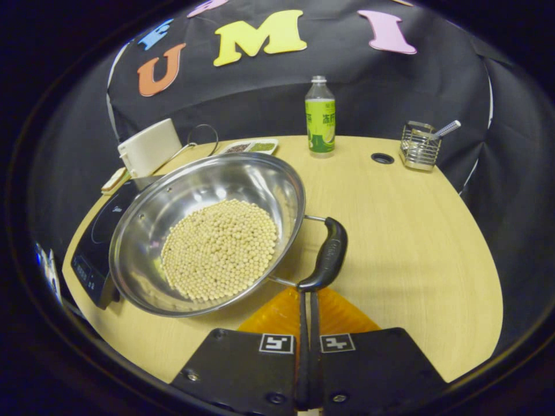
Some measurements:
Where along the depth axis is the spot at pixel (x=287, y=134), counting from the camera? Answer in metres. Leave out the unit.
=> 0.652
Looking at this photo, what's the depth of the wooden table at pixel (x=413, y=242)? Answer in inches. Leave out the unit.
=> 7.4
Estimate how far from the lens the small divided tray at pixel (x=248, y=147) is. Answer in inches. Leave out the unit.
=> 19.2
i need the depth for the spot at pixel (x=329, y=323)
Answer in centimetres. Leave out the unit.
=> 8.2
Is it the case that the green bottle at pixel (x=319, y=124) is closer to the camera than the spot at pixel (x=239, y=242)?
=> No
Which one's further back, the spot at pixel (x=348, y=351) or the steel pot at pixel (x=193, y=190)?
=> steel pot at pixel (x=193, y=190)
